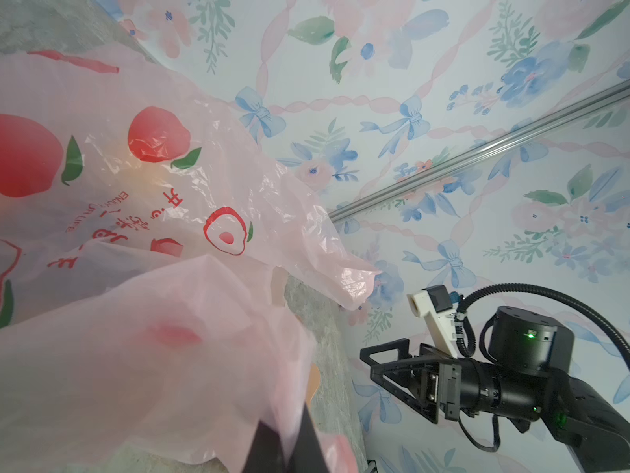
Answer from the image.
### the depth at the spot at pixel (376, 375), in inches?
About 14.1 in.

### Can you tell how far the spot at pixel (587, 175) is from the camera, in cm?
About 76.2 cm.

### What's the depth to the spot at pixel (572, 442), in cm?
About 31.6 cm.

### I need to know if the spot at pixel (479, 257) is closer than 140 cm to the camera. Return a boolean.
True

